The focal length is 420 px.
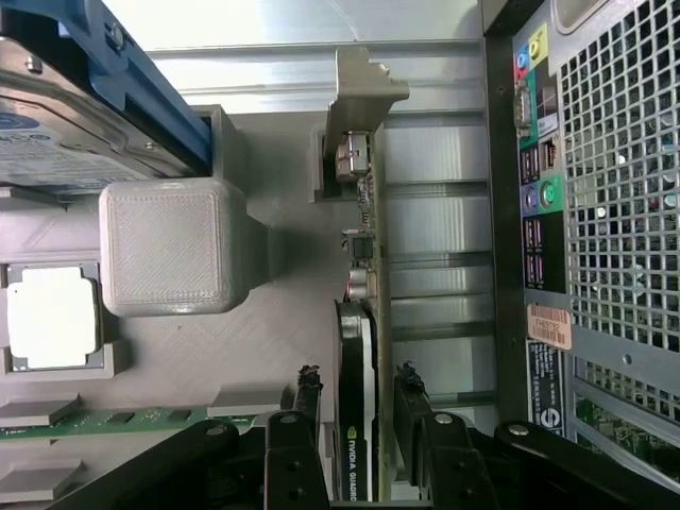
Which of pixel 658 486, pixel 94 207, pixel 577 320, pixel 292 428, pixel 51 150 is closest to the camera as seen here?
pixel 658 486

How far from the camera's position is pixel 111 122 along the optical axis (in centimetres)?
11.5

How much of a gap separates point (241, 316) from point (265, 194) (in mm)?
66

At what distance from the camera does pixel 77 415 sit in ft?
0.70

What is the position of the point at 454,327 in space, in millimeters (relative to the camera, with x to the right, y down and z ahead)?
(65, 38, 235)

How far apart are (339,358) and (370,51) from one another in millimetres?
174

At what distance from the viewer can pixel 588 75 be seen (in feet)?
0.53

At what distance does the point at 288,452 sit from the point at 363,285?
0.08 metres

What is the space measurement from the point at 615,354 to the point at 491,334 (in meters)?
0.08

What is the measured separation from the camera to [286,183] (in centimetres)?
22.6

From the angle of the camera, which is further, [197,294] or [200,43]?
[200,43]

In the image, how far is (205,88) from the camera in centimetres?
23.1

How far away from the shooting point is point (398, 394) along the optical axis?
0.14 metres

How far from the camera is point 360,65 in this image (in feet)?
0.35

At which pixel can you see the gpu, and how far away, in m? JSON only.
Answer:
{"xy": [356, 344], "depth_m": 0.152}

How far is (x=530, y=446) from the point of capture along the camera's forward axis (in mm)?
93

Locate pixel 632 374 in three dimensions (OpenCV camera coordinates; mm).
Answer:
(102, 40, 144)

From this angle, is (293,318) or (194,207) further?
(293,318)
